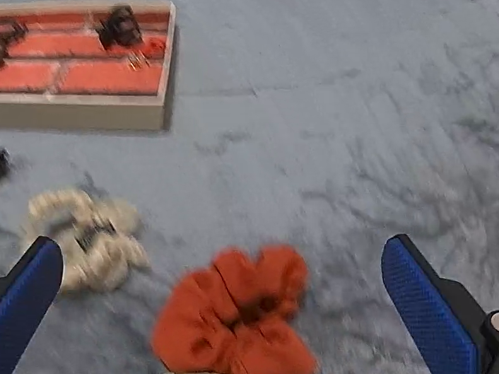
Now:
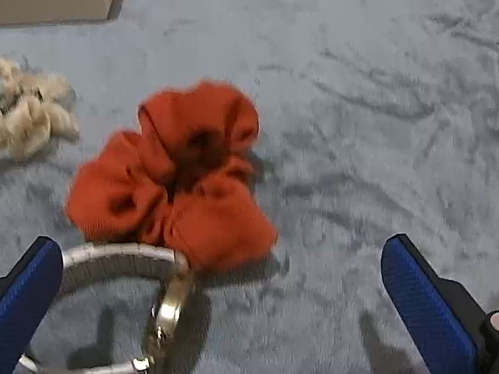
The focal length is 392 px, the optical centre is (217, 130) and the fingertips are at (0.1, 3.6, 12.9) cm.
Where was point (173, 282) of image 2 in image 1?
out of view
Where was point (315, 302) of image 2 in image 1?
out of view
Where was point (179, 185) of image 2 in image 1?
[241, 321]
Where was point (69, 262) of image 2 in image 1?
out of view
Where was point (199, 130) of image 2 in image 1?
[263, 294]
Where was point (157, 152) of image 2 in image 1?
[225, 300]
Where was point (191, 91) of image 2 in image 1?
[256, 257]
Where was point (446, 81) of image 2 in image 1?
[467, 194]
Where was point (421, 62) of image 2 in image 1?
[446, 175]
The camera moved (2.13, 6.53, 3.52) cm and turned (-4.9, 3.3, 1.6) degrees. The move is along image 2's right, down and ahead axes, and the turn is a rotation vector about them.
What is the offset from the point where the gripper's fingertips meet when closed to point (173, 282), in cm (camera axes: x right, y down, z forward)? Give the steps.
In image 1: out of view, so can't triangulate
Depth by eye ≈ 13.0 cm
Right of the camera ≈ -1.6 cm
Down from the camera ≈ 5.3 cm
Offset = (right, down, depth) - fingertips = (-1.6, 5.3, 13.0) - (0.1, 3.6, 12.9) = (-1.7, 1.7, 0.1) cm
Between the fingers? maybe
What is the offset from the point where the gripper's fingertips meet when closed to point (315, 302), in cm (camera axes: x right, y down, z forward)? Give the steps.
In image 1: out of view, so can't triangulate
Depth by eye ≈ 15.6 cm
Right of the camera ≈ 4.3 cm
Down from the camera ≈ 7.5 cm
Offset = (right, down, depth) - fingertips = (4.3, 7.5, 15.6) - (0.1, 3.6, 12.9) = (4.2, 3.9, 2.7) cm
Between the fingers? no
